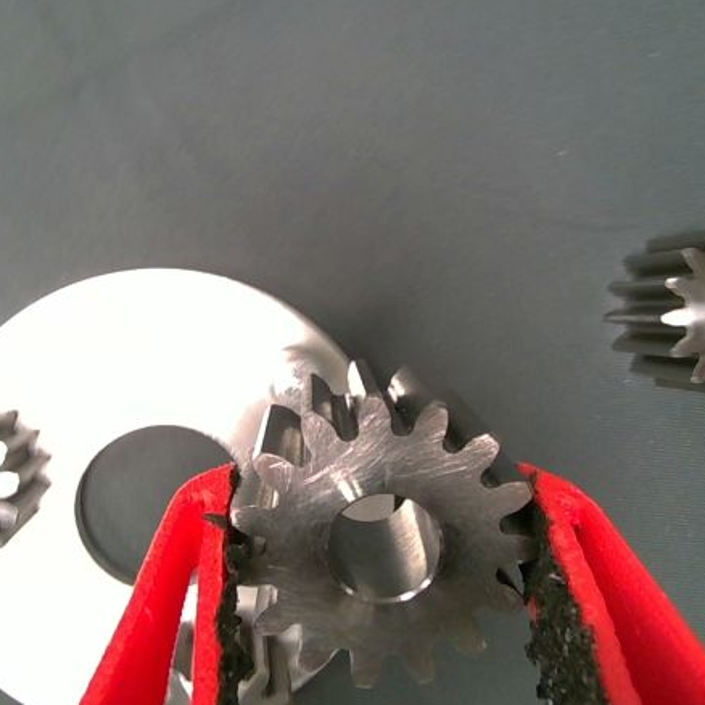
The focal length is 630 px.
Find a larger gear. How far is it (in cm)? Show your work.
Location: (380, 519)
Endpoints: (261, 435), (475, 618)
Span in pixels = sqrt((475 - 261)**2 + (618 - 435)**2) = 282 px
Real span ~ 3.8 cm
Depth = focal length * real span / span in pixels = 630 * 3.8 / 282 = 8.5 cm
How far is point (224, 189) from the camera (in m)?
0.192
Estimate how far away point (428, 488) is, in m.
0.083
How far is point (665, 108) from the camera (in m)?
0.209
